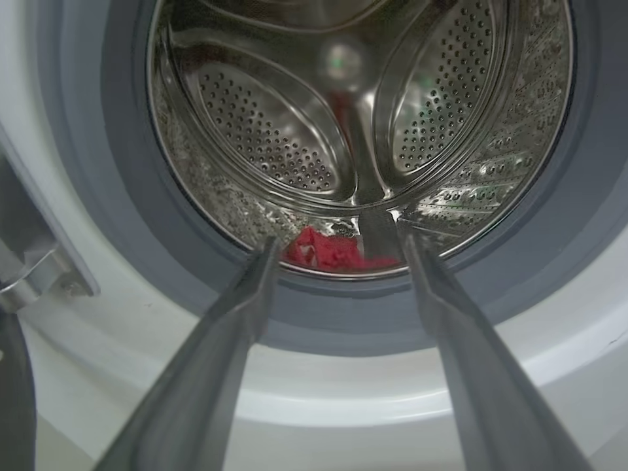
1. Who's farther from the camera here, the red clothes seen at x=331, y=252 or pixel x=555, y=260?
red clothes seen at x=331, y=252
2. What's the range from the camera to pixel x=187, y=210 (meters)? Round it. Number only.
0.28
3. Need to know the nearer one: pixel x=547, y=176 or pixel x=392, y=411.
pixel x=547, y=176
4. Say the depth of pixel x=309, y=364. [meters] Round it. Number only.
0.29
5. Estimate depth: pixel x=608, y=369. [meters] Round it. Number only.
0.25
